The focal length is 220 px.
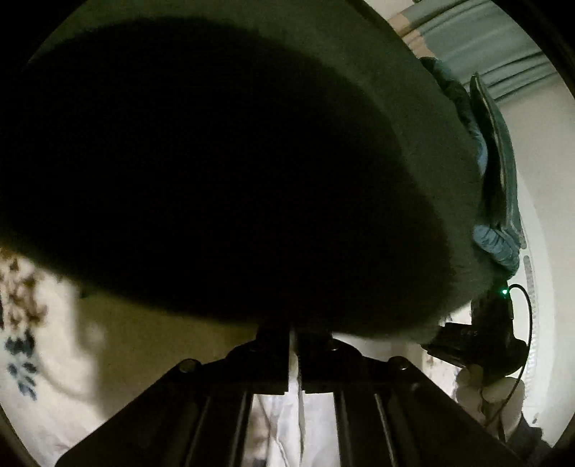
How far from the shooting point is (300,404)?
0.441 ft

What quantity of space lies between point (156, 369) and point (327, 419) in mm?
146

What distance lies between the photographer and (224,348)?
117 mm

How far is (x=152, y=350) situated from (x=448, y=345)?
0.250m

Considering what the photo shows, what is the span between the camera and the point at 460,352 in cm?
14.4

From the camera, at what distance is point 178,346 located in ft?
0.332

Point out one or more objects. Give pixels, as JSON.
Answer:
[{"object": "dark green cushion", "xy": [413, 108]}]

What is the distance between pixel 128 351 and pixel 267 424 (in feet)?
0.339

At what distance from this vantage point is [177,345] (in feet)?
0.330

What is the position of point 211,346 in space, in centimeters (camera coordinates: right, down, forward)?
(-4.5, 6.1, 11.2)

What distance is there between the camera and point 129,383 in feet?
0.247

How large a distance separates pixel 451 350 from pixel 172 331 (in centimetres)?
24.1

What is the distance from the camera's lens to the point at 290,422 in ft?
0.407

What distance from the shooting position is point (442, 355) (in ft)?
0.538

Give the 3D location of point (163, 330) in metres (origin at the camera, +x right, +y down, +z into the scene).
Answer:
(-0.068, 0.048, 0.098)
